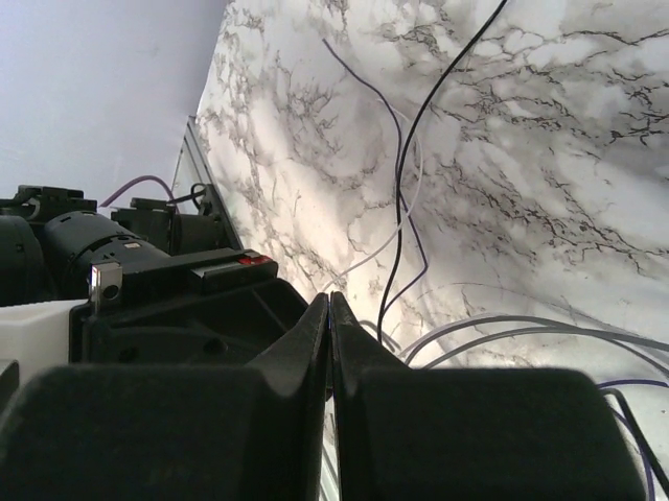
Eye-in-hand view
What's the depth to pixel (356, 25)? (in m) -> Around 0.356 m
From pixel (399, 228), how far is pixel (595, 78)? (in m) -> Around 0.147 m
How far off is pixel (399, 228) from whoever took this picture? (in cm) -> Around 30.1 cm
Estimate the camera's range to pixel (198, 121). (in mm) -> Around 732 mm
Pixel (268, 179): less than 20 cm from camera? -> No
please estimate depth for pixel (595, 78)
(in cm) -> Around 19.7 cm
